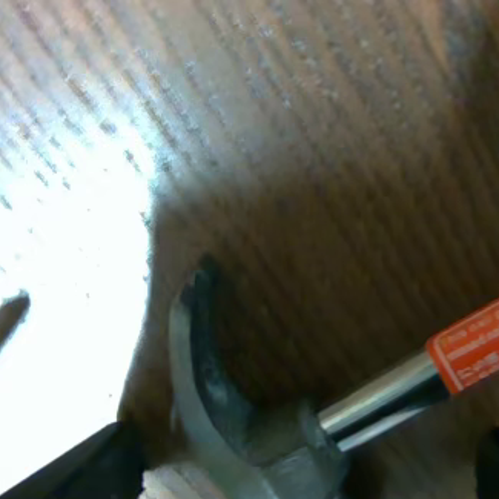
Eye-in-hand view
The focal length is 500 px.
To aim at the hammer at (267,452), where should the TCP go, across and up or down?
0.2 inches to the left; 0.5 inches up
